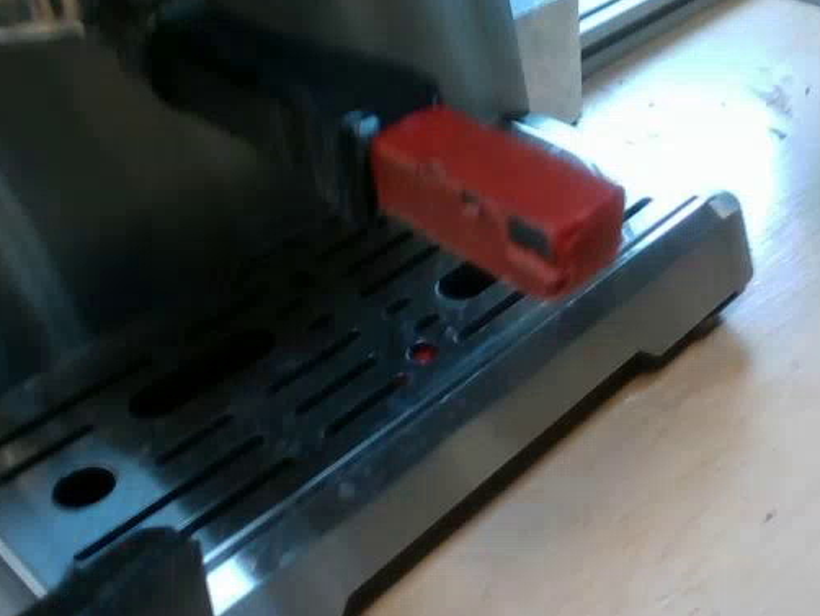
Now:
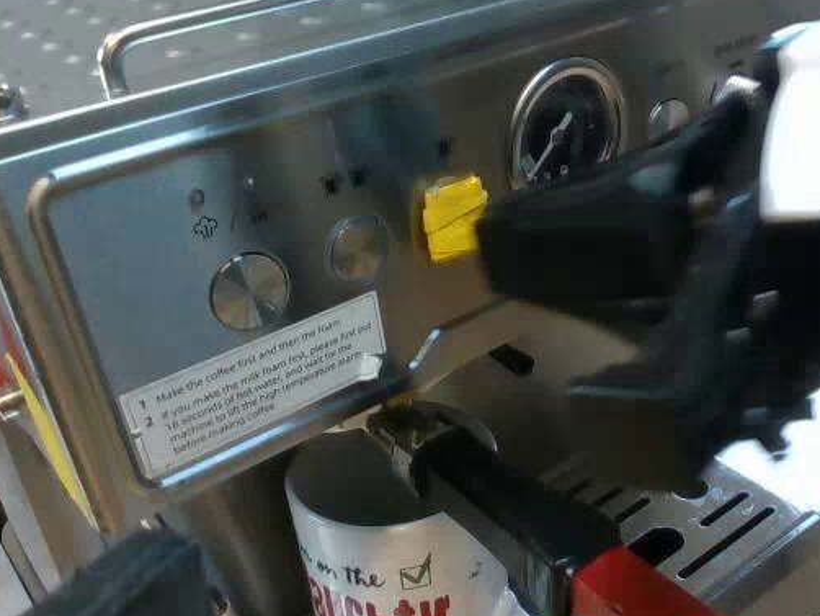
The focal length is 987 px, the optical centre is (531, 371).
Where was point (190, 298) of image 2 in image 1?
out of view
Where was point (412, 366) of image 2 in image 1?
out of view
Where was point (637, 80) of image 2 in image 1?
out of view
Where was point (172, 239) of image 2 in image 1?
out of view
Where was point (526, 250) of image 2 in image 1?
out of view
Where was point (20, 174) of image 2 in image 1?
out of view
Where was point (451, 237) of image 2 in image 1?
out of view
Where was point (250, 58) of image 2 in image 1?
out of view
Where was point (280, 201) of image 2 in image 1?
out of view
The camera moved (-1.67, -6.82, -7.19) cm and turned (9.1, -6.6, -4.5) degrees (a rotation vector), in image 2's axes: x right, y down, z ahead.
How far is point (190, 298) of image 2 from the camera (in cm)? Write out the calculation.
Match in image 1: out of view, so can't triangulate
Depth by eye ~ 22.9 cm
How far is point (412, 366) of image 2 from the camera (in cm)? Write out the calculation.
Match in image 1: out of view, so can't triangulate
Depth by eye ~ 28.2 cm
